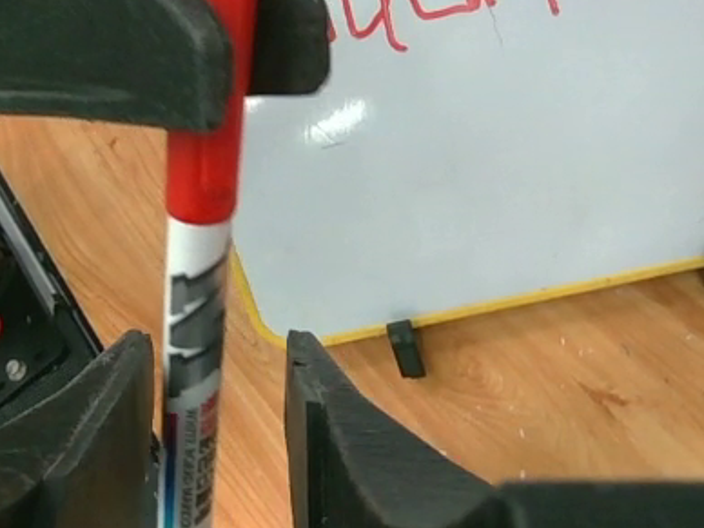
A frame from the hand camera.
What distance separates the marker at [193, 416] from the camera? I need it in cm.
It's roughly 12.7 centimetres from the lens.
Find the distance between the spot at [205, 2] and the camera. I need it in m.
About 0.095 metres.
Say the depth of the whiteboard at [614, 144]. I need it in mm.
The whiteboard at [614, 144] sits about 379 millimetres away.
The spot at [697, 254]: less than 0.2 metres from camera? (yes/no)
No
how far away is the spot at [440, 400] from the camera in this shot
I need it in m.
Somewhere near 0.429 metres.
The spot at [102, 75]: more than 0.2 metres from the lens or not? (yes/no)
No
